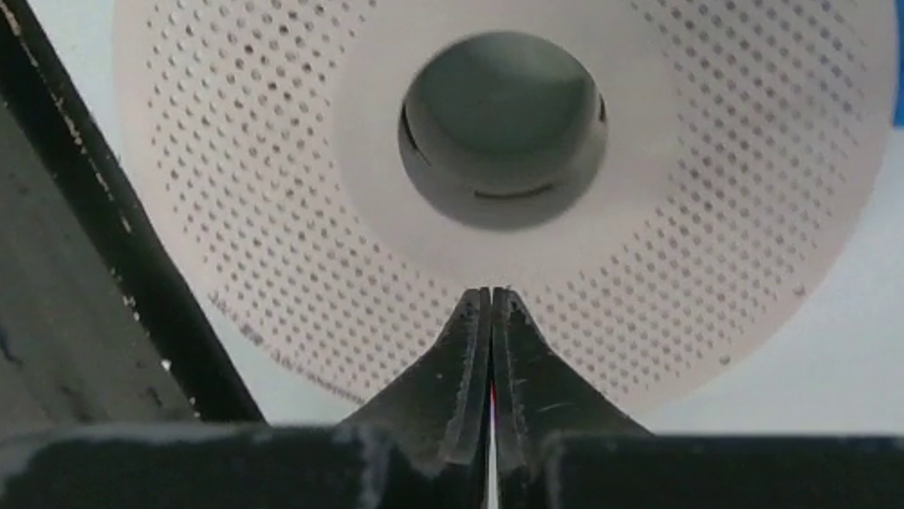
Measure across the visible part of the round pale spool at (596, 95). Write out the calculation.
Physical size ≈ 19.5 cm
Endpoints: (119, 95), (894, 95)
Size in pixels = 894 - 119 = 775 px
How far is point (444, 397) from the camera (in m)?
0.09
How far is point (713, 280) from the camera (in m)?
0.20
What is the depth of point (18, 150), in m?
0.25
